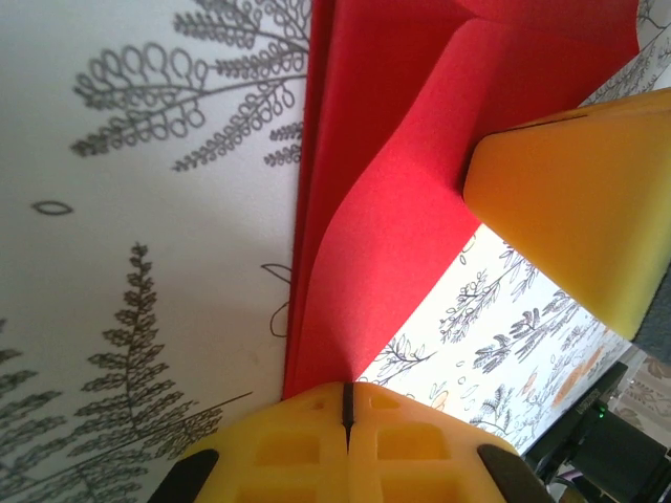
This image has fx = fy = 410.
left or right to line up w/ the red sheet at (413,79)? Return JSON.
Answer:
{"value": "right"}
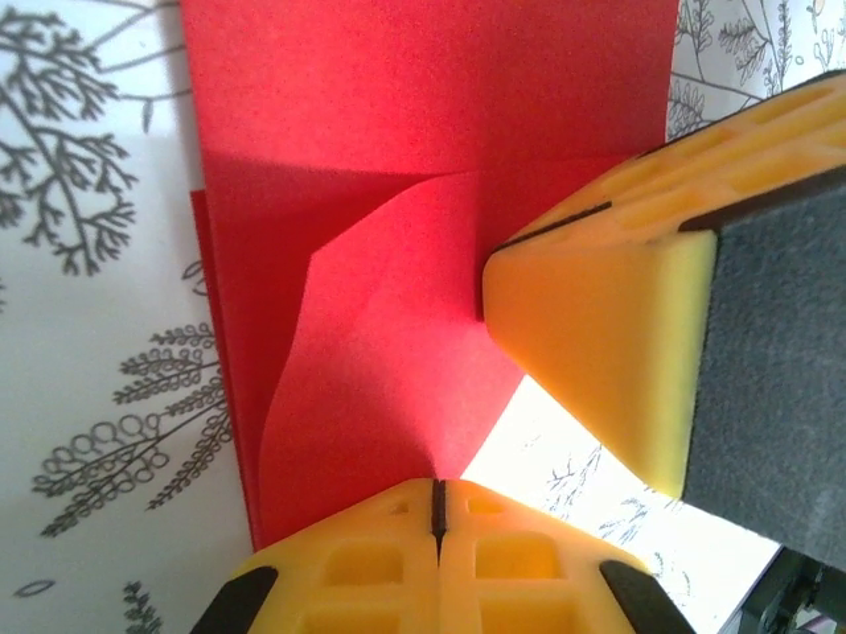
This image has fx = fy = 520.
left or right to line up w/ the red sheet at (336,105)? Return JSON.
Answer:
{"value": "left"}
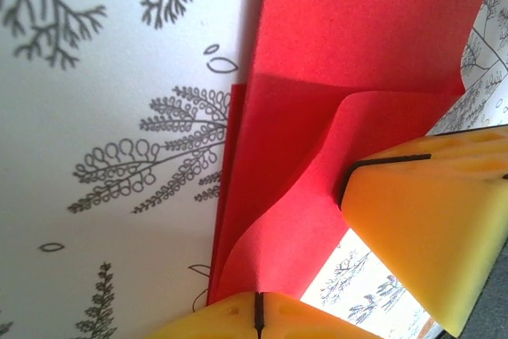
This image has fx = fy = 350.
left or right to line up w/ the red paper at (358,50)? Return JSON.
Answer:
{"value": "right"}
